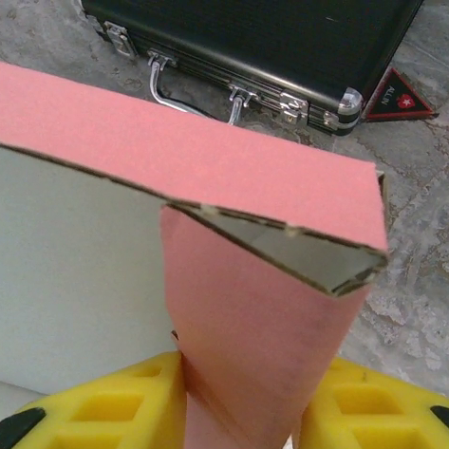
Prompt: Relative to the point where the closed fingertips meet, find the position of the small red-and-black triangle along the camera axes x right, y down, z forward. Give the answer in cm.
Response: 15.0, -15.3, 24.9

